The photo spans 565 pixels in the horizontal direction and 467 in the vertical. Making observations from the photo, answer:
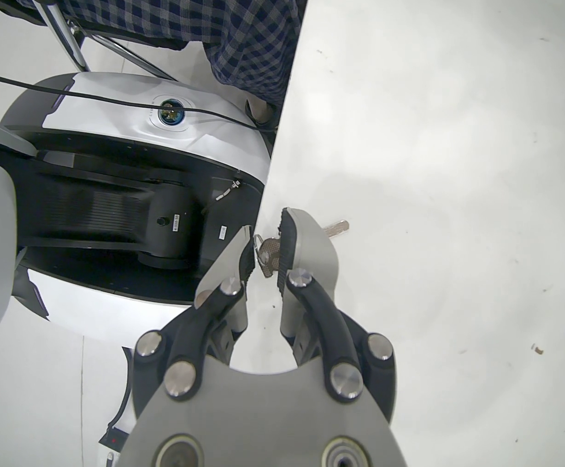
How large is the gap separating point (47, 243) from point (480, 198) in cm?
64.3

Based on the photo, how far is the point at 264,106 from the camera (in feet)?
1.88

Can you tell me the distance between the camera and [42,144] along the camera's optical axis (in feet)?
1.45

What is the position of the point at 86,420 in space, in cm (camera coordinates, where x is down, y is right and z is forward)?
(85.2, -88.1, 87.3)

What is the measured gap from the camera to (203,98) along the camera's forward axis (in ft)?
1.28

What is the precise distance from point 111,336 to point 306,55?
2.004ft

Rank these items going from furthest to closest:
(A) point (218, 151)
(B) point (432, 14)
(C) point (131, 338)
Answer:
(C) point (131, 338)
(A) point (218, 151)
(B) point (432, 14)

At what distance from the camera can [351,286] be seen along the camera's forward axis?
0.480ft

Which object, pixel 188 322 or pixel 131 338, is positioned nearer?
pixel 188 322

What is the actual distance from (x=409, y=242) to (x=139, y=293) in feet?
1.61

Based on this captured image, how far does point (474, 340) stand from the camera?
0.480ft

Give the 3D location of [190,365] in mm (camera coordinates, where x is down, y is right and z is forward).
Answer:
(36, -25, 57)

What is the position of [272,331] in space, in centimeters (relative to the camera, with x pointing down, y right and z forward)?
(6.7, -0.8, 15.2)

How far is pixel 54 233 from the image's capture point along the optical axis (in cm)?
39.1

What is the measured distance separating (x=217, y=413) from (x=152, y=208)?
0.53 meters

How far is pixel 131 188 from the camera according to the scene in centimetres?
46.1

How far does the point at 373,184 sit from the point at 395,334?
101 mm

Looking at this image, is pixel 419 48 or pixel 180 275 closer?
pixel 419 48

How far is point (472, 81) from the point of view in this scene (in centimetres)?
13.0

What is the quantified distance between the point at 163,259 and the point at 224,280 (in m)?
0.50

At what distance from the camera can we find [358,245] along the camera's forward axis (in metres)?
0.14

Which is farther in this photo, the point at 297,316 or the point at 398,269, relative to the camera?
the point at 398,269

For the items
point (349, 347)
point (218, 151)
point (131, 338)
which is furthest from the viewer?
point (131, 338)
